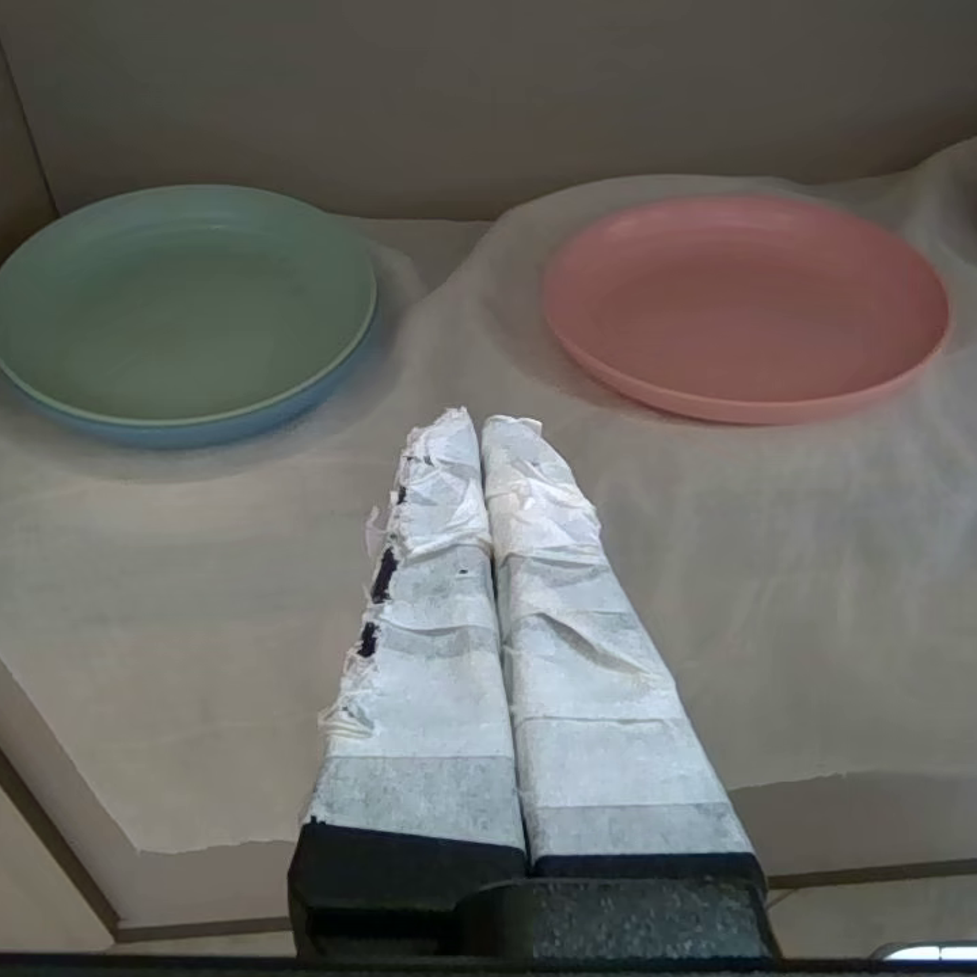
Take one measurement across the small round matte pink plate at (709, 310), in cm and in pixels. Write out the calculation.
Physical size ≈ 19.9 cm
Endpoints: (544, 310), (947, 310)
Apparent size = 947 − 544 = 403 px
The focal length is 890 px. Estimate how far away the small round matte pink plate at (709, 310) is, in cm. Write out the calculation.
Distance from the camera = focal length × physical size / apparent size = 890 × 19.9 / 403 = 43.9 cm
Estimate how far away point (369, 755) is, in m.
0.078
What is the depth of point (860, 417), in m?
0.412
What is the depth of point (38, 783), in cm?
51.8
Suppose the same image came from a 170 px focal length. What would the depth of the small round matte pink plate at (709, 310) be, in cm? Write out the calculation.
Distance from the camera = focal length × physical size / apparent size = 170 × 19.9 / 403 = 8.4 cm
